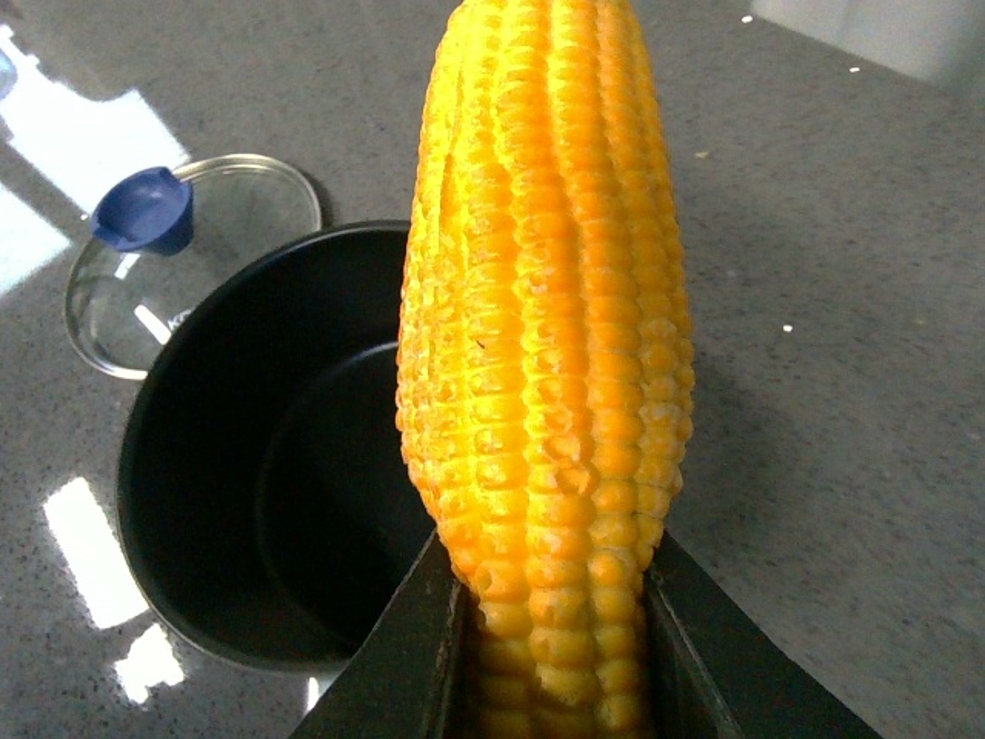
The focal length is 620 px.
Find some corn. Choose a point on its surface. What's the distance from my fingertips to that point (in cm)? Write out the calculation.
Where the fingertips would meet: pixel (541, 514), depth: about 10.0 cm
Corn: pixel (547, 354), depth: about 7.8 cm
Forward = object depth - fingertip depth = 7.8 - 10.0 = -2.2 cm
Right of the fingertips: about -0.1 cm
Down from the fingertips: about -2.5 cm
Straight-line distance = sqrt(forward^2 + right^2 + down^2) = sqrt((-2.2)^2 + (-0.1)^2 + (-2.5)^2) = 3.3 cm
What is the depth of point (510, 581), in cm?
7.3
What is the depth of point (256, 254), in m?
0.379
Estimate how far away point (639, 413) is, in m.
0.079
